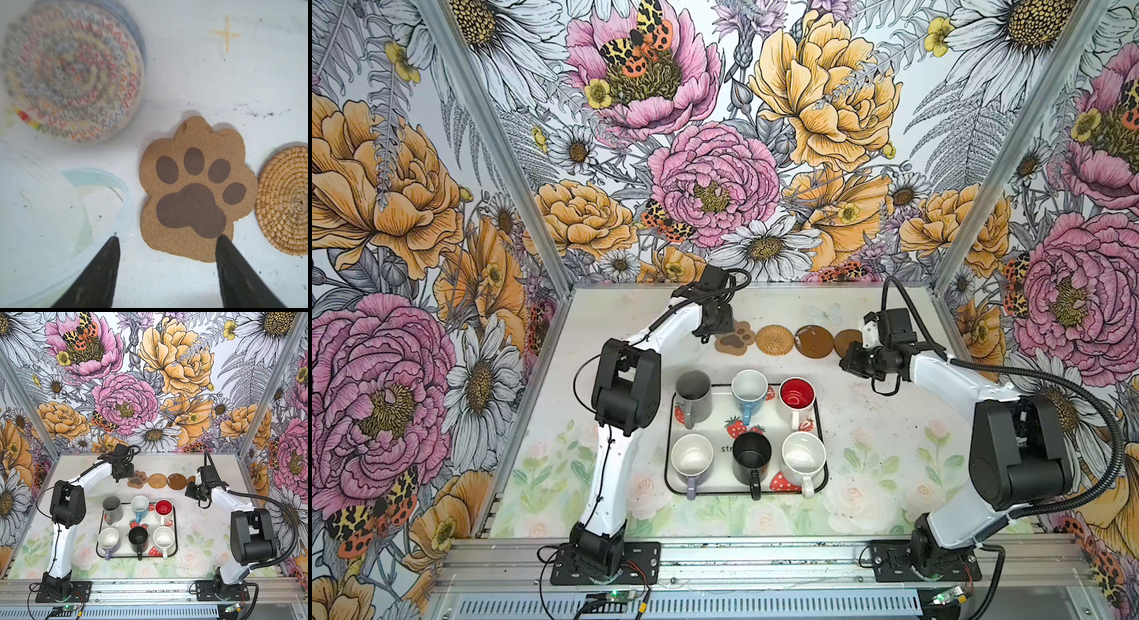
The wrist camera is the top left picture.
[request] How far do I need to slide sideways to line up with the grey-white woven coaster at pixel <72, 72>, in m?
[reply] Left 0.08 m.
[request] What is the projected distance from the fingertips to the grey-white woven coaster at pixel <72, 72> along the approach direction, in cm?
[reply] 9 cm.
